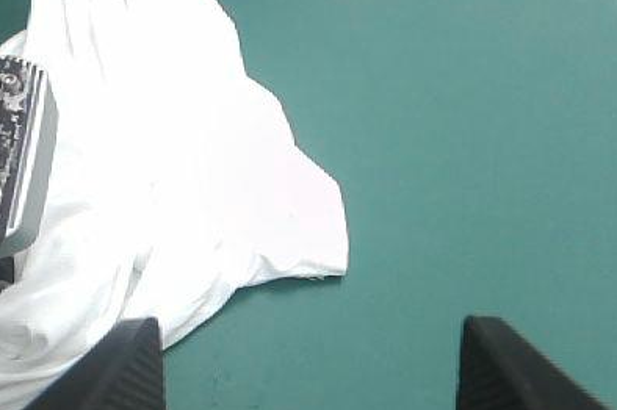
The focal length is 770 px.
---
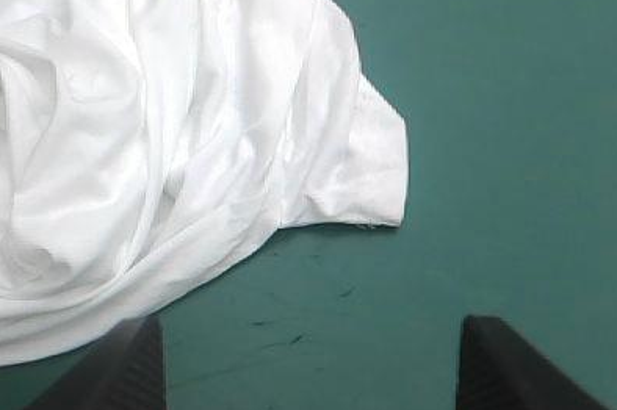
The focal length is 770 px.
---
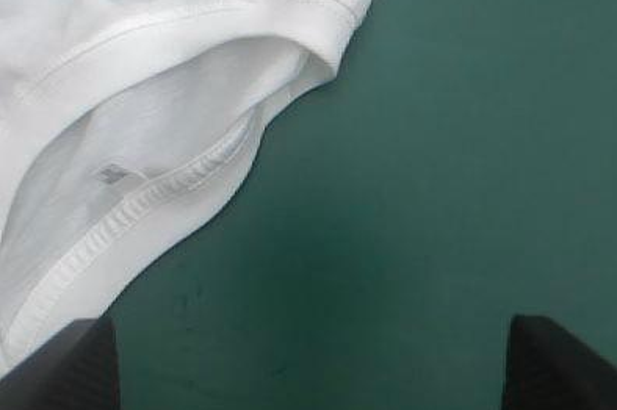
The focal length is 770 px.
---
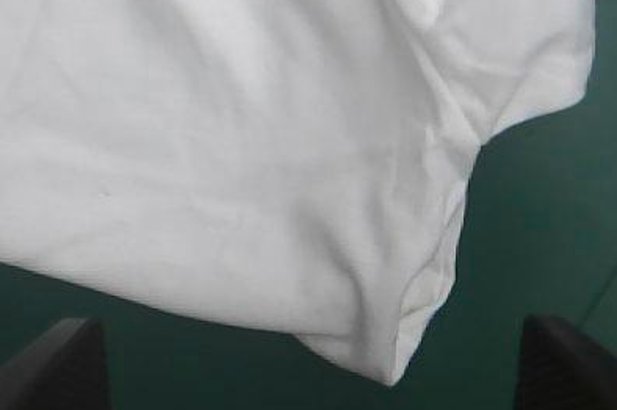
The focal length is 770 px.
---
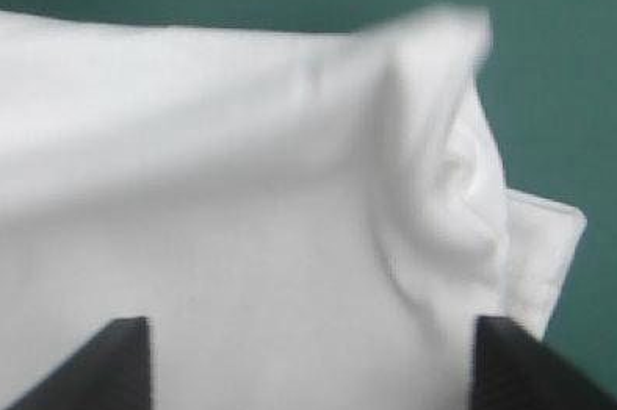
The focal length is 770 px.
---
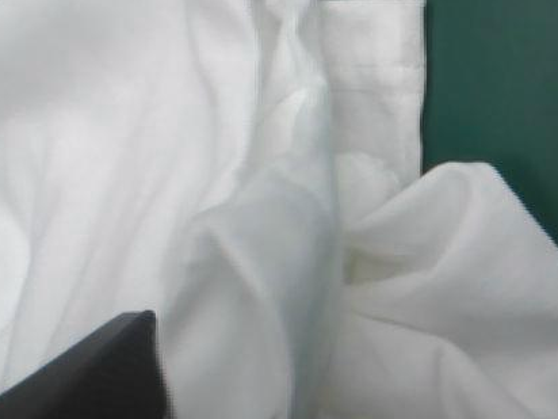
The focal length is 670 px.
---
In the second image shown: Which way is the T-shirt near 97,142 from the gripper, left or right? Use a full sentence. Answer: To center on the T-shirt near 97,142, the arm must translate left.
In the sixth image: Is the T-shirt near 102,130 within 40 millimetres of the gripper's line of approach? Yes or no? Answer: No
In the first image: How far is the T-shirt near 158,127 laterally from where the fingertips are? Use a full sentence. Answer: The side-to-side move that centers the gripper on the T-shirt near 158,127 is 85 millimetres to the left.
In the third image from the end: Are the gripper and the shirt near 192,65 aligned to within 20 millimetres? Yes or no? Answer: No
